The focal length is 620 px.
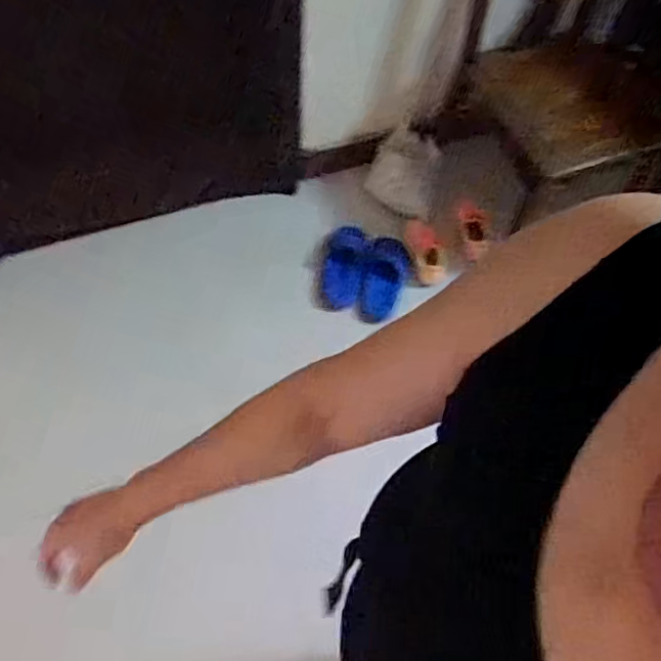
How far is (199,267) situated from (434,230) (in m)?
0.819

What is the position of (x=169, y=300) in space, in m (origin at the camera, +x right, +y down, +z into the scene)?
(-0.574, -0.108, 2.196)

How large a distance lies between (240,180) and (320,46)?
2.228 feet

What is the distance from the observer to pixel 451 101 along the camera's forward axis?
180.2 centimetres

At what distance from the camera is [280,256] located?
2151 millimetres

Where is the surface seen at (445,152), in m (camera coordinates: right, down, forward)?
(0.366, -0.565, 1.960)

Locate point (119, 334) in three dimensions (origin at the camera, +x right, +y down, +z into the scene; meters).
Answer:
(-0.749, 0.013, 2.185)

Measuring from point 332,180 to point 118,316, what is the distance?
875mm

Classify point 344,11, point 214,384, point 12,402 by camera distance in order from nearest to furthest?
point 344,11
point 12,402
point 214,384

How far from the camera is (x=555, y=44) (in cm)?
177.6

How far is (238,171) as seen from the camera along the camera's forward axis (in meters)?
1.970

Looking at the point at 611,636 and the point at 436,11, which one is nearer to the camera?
the point at 611,636

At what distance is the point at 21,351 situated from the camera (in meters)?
2.023

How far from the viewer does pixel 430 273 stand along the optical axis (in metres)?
1.885

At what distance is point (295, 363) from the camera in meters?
2.465

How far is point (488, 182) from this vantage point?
1.691m

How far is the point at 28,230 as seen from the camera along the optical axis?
72.28 inches

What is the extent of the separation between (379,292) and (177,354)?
34.88 inches

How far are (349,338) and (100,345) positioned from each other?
92.3 cm

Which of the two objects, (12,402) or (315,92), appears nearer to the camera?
(315,92)

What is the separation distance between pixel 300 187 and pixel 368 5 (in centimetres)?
73.5

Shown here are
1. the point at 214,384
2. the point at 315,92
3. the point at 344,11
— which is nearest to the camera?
the point at 344,11

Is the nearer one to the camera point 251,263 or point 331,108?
point 331,108
